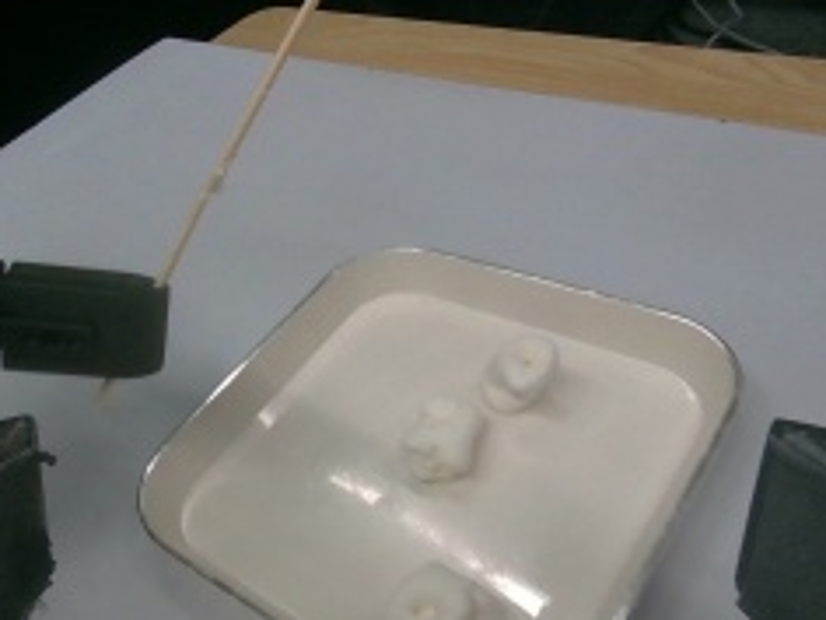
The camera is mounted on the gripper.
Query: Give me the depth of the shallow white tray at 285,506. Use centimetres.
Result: 25.0
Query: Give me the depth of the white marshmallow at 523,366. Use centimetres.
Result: 23.7
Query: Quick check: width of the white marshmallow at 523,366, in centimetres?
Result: 1.8
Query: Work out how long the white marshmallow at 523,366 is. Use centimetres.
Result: 2.8
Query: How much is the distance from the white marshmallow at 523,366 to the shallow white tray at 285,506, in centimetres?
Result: 8.8
